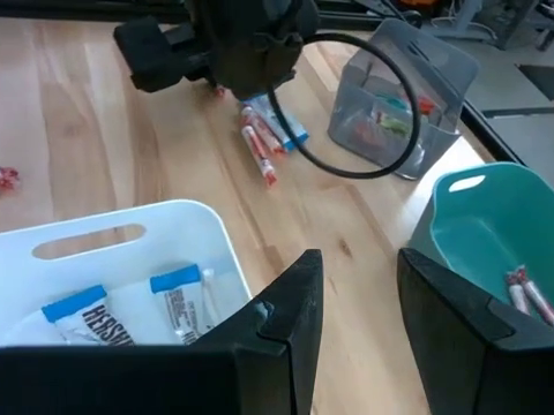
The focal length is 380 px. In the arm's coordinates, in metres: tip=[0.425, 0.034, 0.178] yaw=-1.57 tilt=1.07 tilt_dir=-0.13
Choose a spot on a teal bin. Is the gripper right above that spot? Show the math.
Teal bin: pixel (473, 231)
Where the gripper would land: (281, 405)
Gap right in the image ~ 0.188 m
Gap up in the image ~ 0.178 m
Image right, in the arm's axes = (cos(yaw), sin(yaw)) = (cos(-1.57), sin(-1.57)) = (0.001, -1.000)
Image up, in the arm's axes = (-sin(yaw), cos(yaw)) = (1.000, 0.001)
Move = gap right * image right + gap up * image up = 0.188 * (0.001, -1.000) + 0.178 * (1.000, 0.001) = (0.178, -0.188) m
New position = tip + move = (0.425, 0.034) + (0.178, -0.188) = (0.603, -0.154) m
Distance to move = sqrt(0.178**2 + (-0.188)**2) = 0.259 m
Lined up (within 0.02 m)? 0.259 >= 0.02, so no
